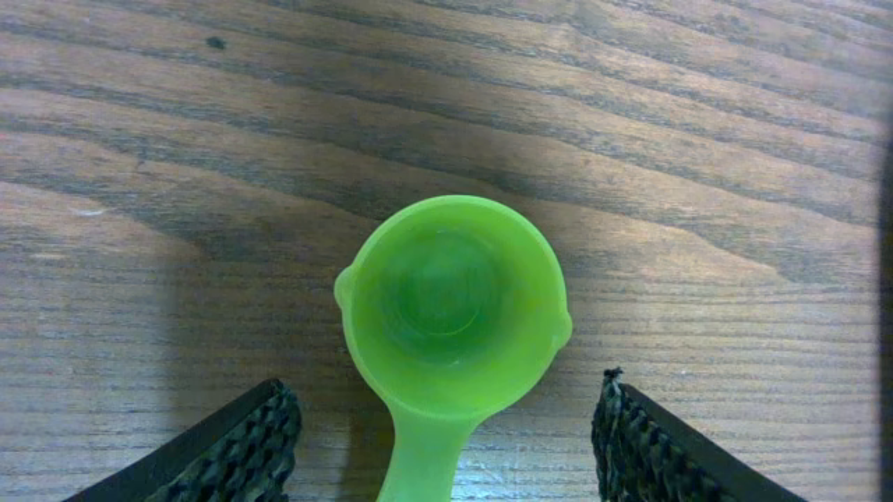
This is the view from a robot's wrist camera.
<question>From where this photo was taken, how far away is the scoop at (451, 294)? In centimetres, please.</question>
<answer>It's about 10.9 cm away.</answer>
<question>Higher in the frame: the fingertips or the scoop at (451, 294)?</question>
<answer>The scoop at (451, 294) is higher in the frame.</answer>
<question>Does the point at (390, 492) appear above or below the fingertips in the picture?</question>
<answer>The point at (390, 492) appears below the fingertips in the picture.</answer>
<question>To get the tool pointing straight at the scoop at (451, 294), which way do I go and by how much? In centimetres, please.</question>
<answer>Translate 0.1 cm to the right and 1.5 cm up.</answer>
